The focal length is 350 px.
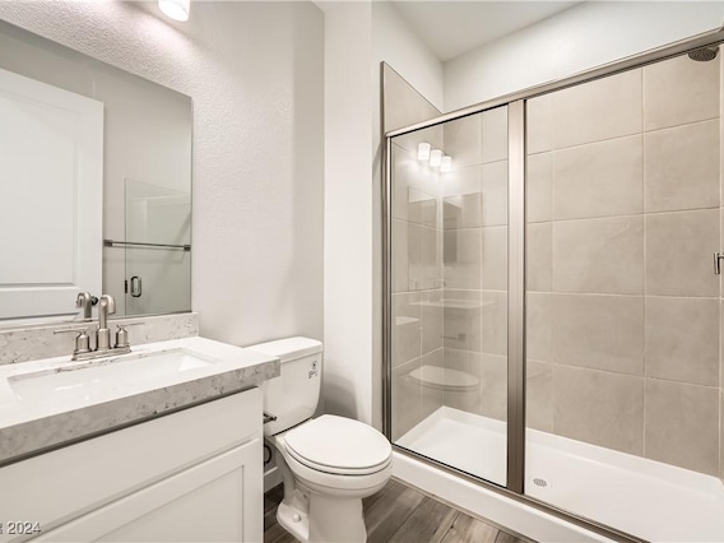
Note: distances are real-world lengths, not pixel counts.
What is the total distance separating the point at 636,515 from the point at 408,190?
186 cm

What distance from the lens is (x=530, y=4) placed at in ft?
6.43

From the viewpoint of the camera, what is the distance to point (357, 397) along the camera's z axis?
1.88 m

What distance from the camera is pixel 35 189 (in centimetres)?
106

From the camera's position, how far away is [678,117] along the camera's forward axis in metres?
1.62

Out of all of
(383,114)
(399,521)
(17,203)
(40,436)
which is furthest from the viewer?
(383,114)

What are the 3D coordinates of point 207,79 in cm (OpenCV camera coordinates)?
(-64, -80, 147)

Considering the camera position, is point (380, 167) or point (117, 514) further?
point (380, 167)

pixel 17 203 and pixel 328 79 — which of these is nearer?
pixel 17 203

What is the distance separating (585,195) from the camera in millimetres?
1875

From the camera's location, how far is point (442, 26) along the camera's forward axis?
7.03ft

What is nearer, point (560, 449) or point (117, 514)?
point (117, 514)

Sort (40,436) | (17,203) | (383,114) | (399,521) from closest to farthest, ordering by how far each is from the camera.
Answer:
(40,436) → (17,203) → (399,521) → (383,114)

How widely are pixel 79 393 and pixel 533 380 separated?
2.05 meters

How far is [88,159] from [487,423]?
2.15m

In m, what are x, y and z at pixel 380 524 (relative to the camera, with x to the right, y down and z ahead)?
(0.08, 1.08, 1.48)

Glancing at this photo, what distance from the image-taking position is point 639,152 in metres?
1.72

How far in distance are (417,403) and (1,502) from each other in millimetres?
1758

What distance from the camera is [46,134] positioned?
1.08 metres

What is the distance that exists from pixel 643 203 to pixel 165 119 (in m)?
2.23

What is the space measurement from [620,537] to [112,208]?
85.3 inches

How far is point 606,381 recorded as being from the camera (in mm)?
1839

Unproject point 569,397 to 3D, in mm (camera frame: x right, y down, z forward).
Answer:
(1203, 727, 1946)
